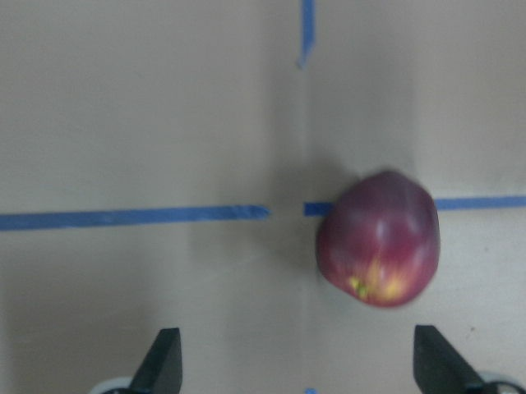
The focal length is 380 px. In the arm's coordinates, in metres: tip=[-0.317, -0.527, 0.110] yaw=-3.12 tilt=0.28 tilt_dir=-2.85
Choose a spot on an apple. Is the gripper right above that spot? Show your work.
Apple: pixel (364, 252)
Spot straight below the gripper: (240, 273)
Gap right in the image ≈ 0.070 m
Gap up in the image ≈ 0.019 m
Image right, in the arm's axes = (cos(yaw), sin(yaw)) = (cos(-3.12), sin(-3.12)) = (-1.000, -0.022)
Image up, in the arm's axes = (-sin(yaw), cos(yaw)) = (0.022, -1.000)
Move = gap right × image right + gap up × image up = 0.070 × (-1.000, -0.022) + 0.019 × (0.022, -1.000) = (-0.070, -0.021) m
New position = tip + move = (-0.317, -0.527) + (-0.070, -0.021) = (-0.387, -0.548) m
Distance to move = √((-0.070)² + (-0.021)²) = 0.073 m
Lined up (within 0.02 m)? 0.073 ≥ 0.02, so no
